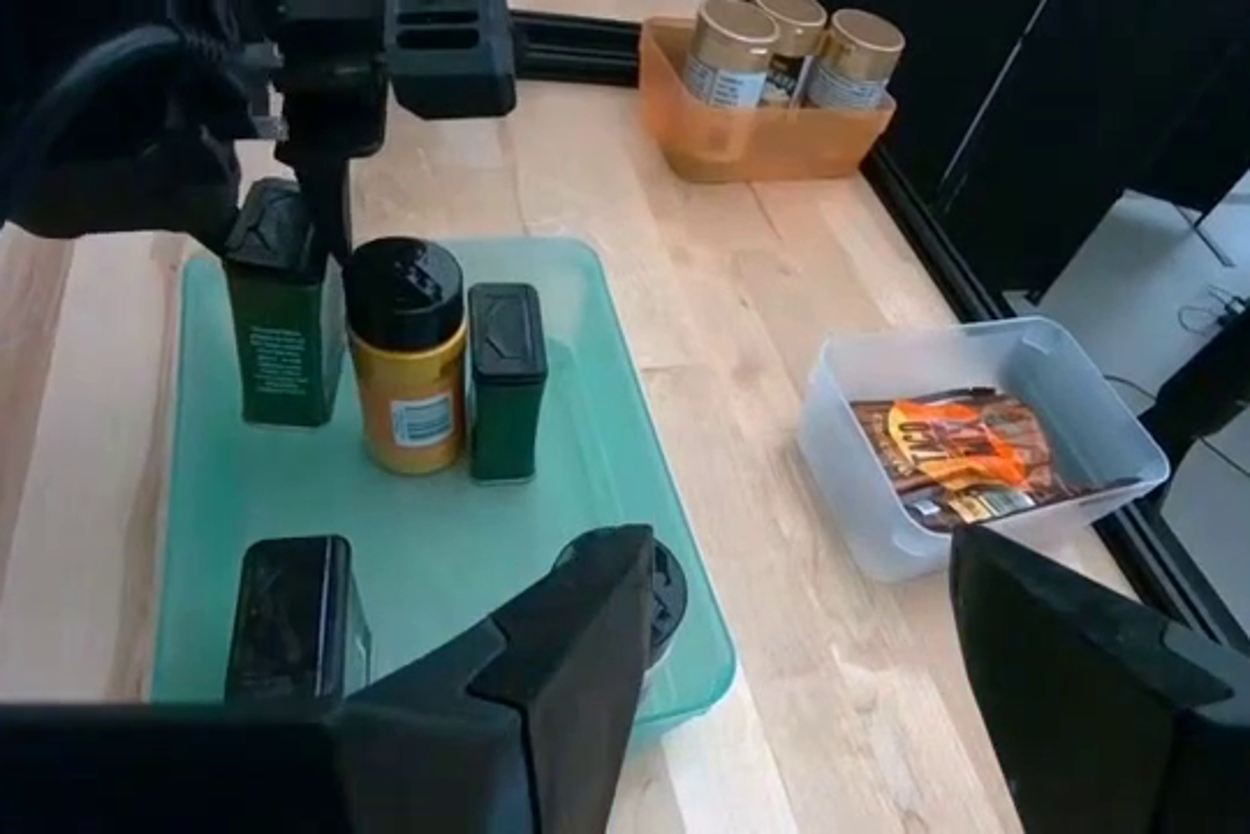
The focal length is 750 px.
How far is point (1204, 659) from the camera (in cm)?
6.5
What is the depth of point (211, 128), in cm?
16.7
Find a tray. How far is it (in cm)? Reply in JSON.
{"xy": [457, 540], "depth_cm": 34.9}
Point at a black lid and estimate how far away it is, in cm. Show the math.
Position in the image: (406, 276)
Edges: (346, 294), (459, 294)
Size in the image = 459 − 346 = 113 px
Physical size ≈ 4.1 cm
Depth = focal length × physical size ÷ size in the image = 750 × 4.1 ÷ 113 = 27.2 cm
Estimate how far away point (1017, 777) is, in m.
0.086
